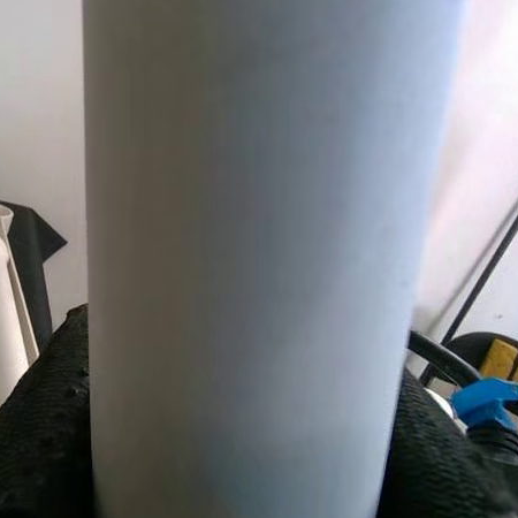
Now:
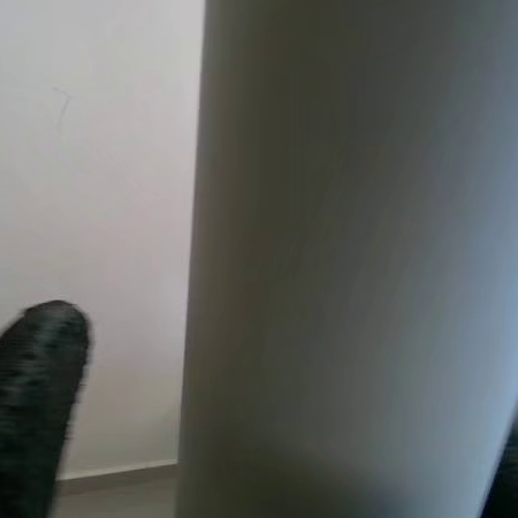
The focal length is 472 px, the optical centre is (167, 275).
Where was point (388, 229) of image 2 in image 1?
out of view
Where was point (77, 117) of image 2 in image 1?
hidden
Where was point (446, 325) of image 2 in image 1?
out of view
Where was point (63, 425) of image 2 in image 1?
on the gripper
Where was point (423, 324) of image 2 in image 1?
out of view
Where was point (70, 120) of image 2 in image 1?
hidden
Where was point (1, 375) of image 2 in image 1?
on the gripper
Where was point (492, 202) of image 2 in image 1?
out of view
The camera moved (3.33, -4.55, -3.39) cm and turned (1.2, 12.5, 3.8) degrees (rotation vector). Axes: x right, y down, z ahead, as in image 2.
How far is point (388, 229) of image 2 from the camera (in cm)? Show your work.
In image 1: out of view, so can't triangulate
Depth by eye ≈ 3.8 cm
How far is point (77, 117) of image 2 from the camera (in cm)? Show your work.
In image 1: hidden, so can't triangulate
Depth by eye ≈ 85.4 cm
